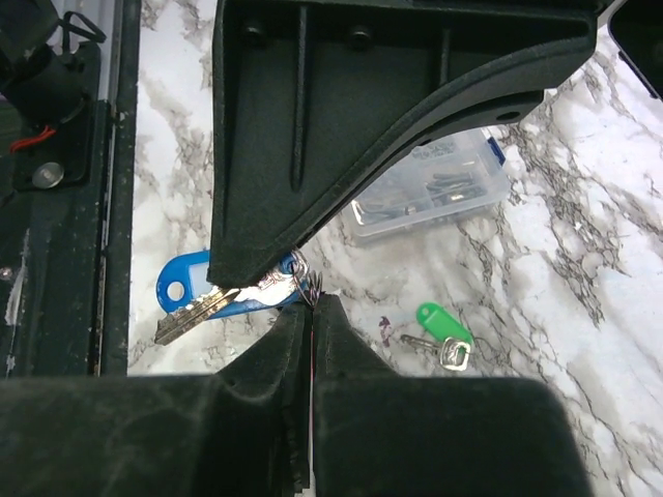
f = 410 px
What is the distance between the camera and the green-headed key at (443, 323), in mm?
325 mm
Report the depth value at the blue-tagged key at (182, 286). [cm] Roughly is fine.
13 cm
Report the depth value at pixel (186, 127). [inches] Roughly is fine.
17 in
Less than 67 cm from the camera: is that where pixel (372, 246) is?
Yes
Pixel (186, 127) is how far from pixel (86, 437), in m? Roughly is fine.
0.44 m
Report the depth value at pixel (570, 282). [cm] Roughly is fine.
34 cm
